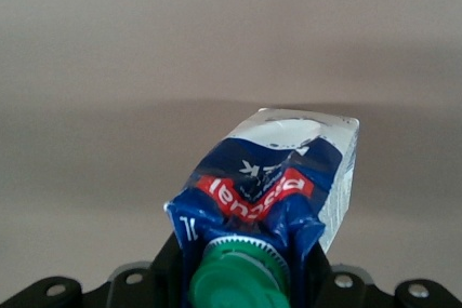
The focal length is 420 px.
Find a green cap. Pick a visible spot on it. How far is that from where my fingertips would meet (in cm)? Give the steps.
Where the fingertips would meet: at (248, 246), depth ≈ 16.4 cm
Green cap: at (238, 286), depth ≈ 11.9 cm
Forward = object depth - fingertip depth = 11.9 - 16.4 = -4.5 cm
Right of the fingertips ≈ 0.0 cm
Down from the fingertips ≈ -0.5 cm
Total distance = √(forward² + right² + down²) = √((-4.5)² + 0.0² + (-0.5)²) = 4.5 cm
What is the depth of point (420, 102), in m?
0.359
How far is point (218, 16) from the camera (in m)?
0.338
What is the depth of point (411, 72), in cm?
35.2
